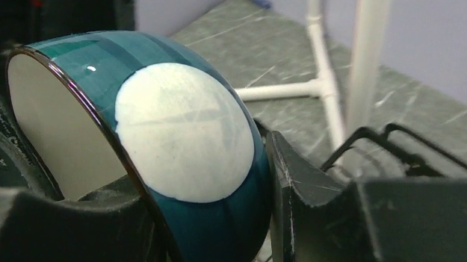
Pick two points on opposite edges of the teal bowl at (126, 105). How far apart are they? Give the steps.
True size ≈ 9.4 cm
Edge pixels: (18, 48), (268, 221)
Apparent size = √((268 − 18)² + (221 − 48)²) = 304 px
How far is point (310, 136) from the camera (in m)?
0.58
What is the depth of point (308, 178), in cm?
8.6
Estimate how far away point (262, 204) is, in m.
0.10
